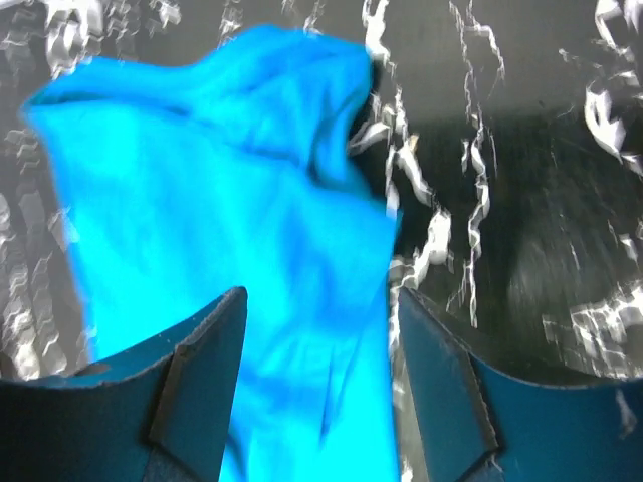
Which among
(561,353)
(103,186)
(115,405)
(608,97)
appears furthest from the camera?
(103,186)

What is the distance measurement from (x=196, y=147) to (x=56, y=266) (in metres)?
0.170

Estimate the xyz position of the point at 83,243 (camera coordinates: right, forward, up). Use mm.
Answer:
(-173, 279, 1)

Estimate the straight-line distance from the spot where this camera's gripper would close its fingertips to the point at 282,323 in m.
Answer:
0.091

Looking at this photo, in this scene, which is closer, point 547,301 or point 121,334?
point 547,301

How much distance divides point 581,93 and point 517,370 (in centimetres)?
16.5

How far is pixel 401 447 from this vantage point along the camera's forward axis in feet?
0.766

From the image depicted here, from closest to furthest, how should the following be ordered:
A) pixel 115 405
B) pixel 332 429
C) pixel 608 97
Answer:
pixel 115 405
pixel 608 97
pixel 332 429

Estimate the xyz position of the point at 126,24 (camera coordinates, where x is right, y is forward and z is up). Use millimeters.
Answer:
(-131, 255, 145)

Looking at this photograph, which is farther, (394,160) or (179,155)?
(179,155)

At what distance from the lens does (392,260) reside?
8.64 inches

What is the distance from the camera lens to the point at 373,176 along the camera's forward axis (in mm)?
216

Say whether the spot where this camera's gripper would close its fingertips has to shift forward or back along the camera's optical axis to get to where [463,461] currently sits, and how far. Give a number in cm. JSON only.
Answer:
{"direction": "back", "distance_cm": 6.9}

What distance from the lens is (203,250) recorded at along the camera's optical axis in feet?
0.821

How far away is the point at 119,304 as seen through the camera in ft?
0.920

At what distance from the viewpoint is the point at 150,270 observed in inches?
10.53

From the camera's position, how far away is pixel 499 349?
0.087 m

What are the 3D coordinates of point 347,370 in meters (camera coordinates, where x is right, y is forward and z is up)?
(0.013, 0.232, -0.074)

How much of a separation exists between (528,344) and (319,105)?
0.549ft

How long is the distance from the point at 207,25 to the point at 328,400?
238mm

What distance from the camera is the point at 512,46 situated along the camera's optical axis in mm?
185

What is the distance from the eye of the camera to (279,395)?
240mm

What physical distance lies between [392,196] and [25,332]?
0.334 metres

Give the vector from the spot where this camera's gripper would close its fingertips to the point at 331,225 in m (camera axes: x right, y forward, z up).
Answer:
(0.005, 0.068, 0.030)

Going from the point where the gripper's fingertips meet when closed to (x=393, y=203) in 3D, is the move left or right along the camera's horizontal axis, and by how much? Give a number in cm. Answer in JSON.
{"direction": "right", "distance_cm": 3.9}

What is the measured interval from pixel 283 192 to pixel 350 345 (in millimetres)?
96
